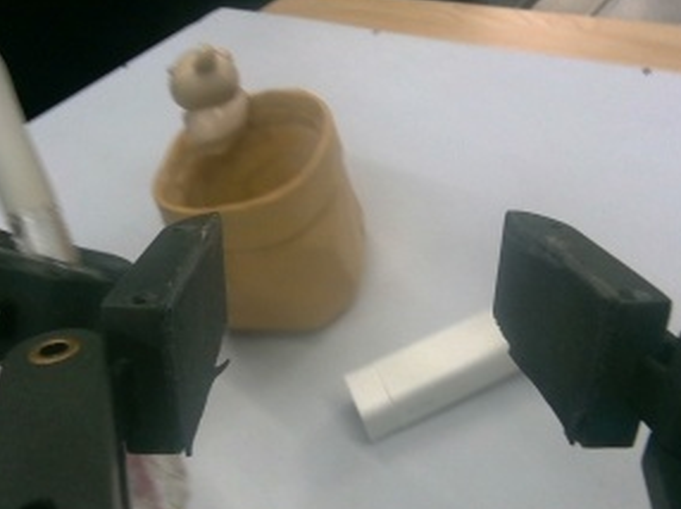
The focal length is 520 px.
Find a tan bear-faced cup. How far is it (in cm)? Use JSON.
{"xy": [251, 167], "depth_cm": 23.2}
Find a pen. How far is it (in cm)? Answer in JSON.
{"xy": [36, 236], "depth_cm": 12.4}
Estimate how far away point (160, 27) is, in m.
0.731
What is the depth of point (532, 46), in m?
0.387
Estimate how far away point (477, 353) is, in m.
0.176
